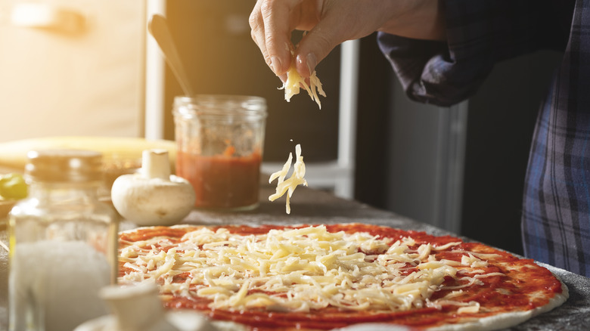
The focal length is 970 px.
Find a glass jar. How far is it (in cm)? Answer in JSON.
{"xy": [220, 149], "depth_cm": 89.3}
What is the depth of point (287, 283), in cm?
63.5
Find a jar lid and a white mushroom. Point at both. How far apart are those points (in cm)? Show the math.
Jar lid: pixel (63, 165), depth: about 52.0 cm
White mushroom: pixel (153, 193), depth: about 79.7 cm
Gap in the image plane: about 2.4 cm
Depth gap = 79.7 - 52.0 = 27.7 cm
Total distance = sqrt(gap in the image plane^2 + depth gap^2) = sqrt(2.4^2 + 27.7^2) = 27.8 cm
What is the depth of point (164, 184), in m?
0.803
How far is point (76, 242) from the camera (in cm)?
53.8
